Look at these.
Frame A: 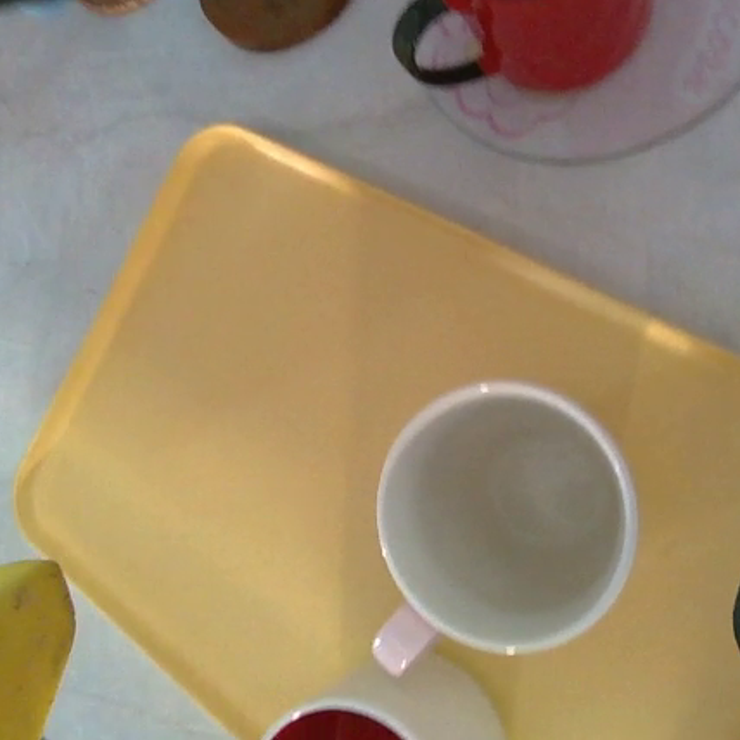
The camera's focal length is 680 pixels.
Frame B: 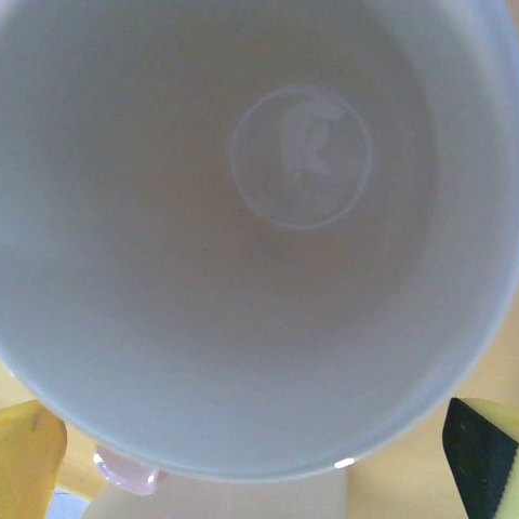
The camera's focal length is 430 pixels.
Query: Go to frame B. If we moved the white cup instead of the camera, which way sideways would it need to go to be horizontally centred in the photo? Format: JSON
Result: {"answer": "right"}
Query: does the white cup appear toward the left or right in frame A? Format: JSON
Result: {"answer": "right"}
